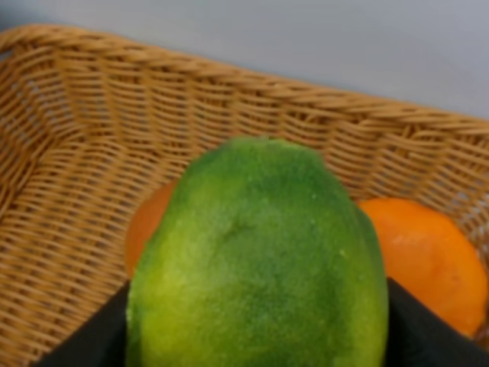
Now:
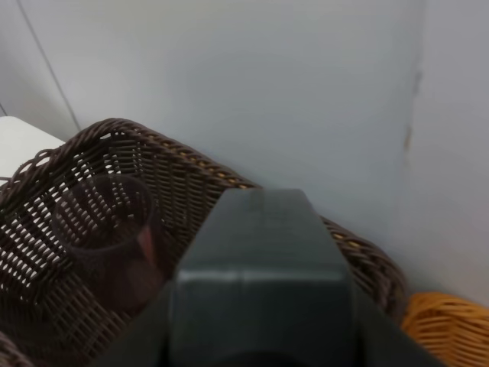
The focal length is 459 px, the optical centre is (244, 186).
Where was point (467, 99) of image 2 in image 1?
out of view
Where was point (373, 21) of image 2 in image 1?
out of view
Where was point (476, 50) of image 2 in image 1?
out of view
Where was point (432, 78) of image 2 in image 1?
out of view
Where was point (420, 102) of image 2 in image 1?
out of view
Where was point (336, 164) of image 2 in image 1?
out of view
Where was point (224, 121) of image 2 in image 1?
out of view
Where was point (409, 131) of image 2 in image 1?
out of view
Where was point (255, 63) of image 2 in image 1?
out of view
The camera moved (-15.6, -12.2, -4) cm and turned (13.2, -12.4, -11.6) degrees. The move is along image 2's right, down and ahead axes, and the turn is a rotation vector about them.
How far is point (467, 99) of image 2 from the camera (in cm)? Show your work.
Same point in image 1: out of view, so can't triangulate
Depth by eye ≈ 23.4 cm
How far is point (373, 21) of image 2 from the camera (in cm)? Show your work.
Same point in image 1: out of view, so can't triangulate
Depth by eye ≈ 23.8 cm
